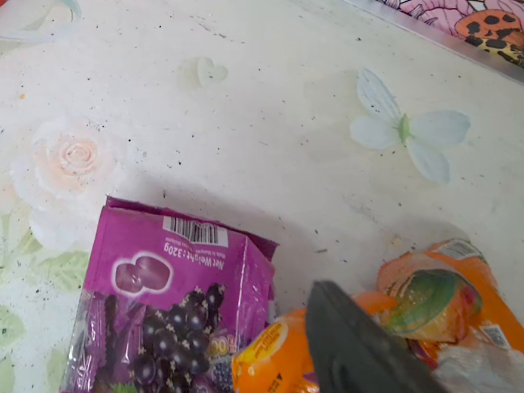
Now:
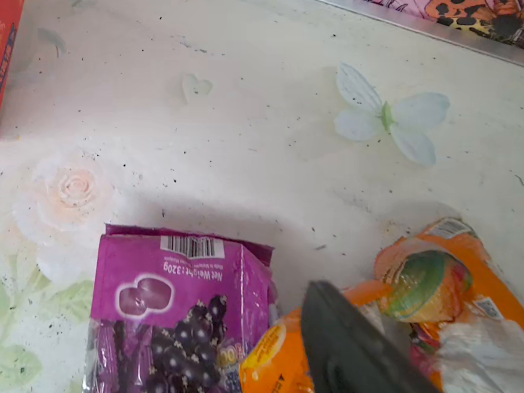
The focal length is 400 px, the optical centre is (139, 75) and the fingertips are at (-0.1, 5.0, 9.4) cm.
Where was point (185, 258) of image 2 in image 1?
[187, 242]
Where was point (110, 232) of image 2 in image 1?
[111, 205]
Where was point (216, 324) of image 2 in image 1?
[211, 312]
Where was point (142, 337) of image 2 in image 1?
[134, 315]
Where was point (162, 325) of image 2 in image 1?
[156, 306]
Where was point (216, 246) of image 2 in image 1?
[220, 234]
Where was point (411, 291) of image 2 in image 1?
[415, 307]
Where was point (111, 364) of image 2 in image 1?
[99, 338]
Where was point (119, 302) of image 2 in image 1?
[115, 277]
